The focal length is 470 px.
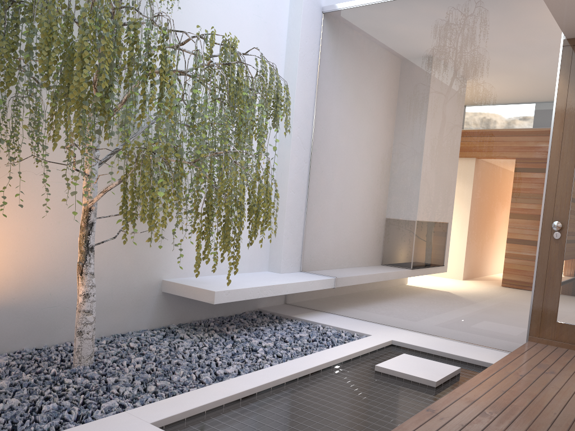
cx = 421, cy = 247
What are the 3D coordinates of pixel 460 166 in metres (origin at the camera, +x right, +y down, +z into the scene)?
(0.34, -0.73, 4.24)

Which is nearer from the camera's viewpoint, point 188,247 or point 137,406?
point 137,406

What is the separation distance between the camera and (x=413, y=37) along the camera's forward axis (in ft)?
14.7

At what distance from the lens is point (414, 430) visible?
2121 mm

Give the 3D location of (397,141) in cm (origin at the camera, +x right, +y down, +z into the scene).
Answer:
(-24, -103, 457)

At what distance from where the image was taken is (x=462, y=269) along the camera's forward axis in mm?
4236

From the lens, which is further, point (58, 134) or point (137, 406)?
point (137, 406)

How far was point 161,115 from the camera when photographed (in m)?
2.25

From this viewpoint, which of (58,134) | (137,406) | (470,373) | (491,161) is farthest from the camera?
(491,161)

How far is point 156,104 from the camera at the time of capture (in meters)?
3.62

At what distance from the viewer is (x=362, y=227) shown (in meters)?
4.78

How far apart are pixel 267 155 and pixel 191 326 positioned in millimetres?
1896

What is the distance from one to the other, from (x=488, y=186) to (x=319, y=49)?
250 cm

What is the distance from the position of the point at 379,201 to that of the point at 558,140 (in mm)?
1794

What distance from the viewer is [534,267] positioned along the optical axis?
3.91m

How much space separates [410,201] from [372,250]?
639 mm

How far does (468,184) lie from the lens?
420cm

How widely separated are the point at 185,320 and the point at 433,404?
284 centimetres

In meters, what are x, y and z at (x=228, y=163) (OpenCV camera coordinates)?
(-1.11, -0.48, 2.70)

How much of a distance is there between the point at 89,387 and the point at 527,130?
3.51 m

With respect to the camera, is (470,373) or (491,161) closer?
(470,373)

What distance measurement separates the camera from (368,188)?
4.74 m

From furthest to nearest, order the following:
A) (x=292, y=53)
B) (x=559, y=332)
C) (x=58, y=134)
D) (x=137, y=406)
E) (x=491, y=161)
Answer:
(x=292, y=53), (x=491, y=161), (x=559, y=332), (x=137, y=406), (x=58, y=134)
